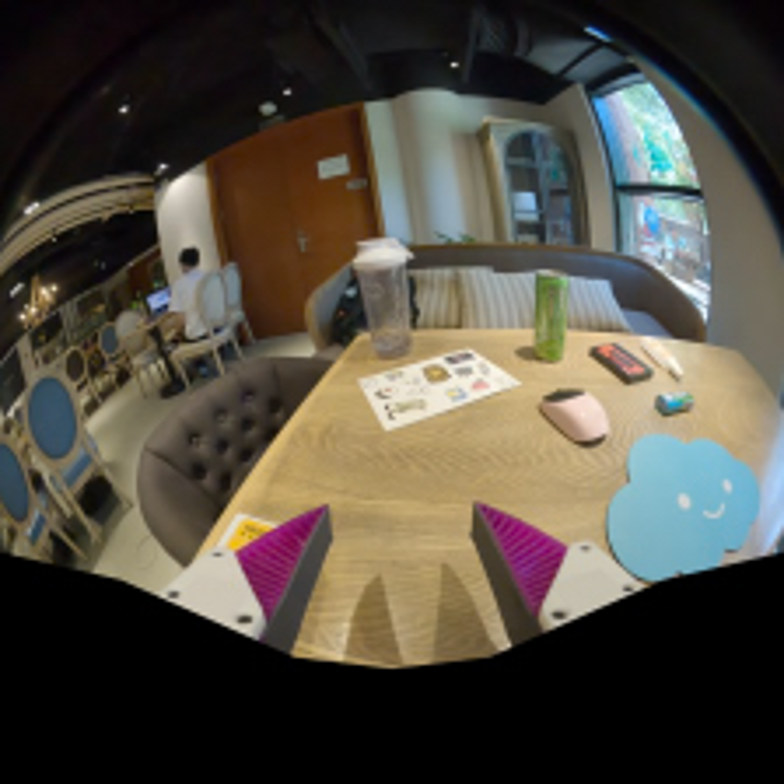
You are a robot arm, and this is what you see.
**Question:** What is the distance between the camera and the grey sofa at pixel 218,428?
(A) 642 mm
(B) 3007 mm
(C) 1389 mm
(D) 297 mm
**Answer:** A

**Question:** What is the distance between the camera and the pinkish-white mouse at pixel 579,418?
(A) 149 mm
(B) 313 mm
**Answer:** B

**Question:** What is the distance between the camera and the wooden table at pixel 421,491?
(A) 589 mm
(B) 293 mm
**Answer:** B

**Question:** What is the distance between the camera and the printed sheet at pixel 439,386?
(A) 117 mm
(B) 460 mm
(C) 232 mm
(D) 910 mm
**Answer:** B

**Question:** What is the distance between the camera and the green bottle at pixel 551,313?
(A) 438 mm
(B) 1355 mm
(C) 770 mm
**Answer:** A

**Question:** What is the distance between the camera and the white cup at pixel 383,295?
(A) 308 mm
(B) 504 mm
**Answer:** B

